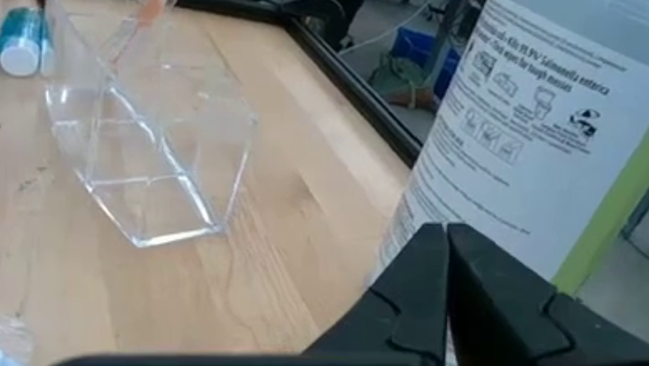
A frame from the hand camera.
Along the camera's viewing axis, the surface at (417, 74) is 3.156 metres out.
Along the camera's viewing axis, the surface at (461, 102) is 0.239 metres out.
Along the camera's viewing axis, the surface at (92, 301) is 0.263 metres out.
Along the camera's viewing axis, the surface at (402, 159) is 0.488 metres out.
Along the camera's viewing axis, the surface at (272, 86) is 0.539 metres out.
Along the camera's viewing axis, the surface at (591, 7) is 0.186 metres out.
